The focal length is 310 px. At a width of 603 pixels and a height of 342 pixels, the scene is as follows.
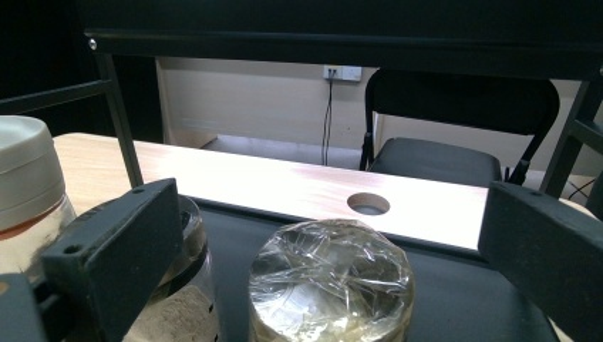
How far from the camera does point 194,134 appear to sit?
1783 millimetres

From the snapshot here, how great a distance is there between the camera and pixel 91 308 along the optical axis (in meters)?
0.057

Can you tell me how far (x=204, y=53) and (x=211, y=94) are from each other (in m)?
1.488

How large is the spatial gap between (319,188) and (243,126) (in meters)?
1.325

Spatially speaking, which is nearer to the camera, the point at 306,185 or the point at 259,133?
the point at 306,185

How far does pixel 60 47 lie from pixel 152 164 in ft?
3.910

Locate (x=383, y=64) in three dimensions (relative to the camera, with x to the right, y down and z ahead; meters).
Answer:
(0.054, -0.070, 0.202)

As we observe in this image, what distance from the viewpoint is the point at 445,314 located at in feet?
0.726

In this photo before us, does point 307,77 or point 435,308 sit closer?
point 435,308

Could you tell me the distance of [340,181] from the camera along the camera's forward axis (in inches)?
16.44

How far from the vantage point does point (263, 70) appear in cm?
149.1

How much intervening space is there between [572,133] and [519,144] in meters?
1.260

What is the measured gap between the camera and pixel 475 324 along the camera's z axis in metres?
0.216

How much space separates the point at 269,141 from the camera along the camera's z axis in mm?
1741

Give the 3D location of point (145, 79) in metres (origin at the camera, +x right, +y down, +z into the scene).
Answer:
(-0.686, -0.412, 1.373)

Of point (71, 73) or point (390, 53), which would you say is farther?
point (71, 73)

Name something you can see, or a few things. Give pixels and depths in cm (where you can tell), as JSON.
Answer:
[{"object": "black chair", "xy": [455, 121], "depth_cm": 78.8}, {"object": "plastic-wrapped jar", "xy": [330, 284]}]

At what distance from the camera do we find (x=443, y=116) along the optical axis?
79.2cm
